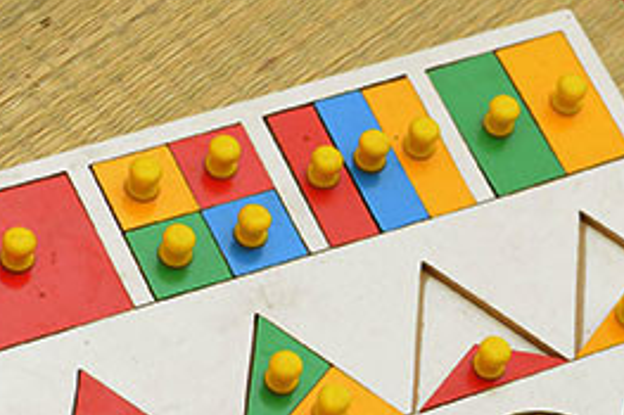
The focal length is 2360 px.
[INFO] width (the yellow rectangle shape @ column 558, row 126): 3.3cm
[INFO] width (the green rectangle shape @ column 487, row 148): 3.5cm
